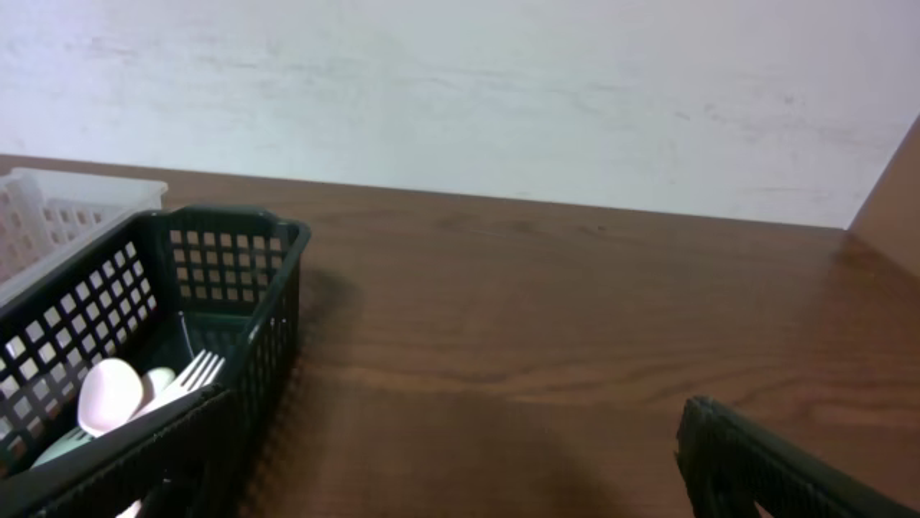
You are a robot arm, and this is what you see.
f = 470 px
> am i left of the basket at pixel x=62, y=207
no
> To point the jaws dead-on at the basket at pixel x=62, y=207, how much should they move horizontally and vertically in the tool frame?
30.7 cm left / 4.3 cm down
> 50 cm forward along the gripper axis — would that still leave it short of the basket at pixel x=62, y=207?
no
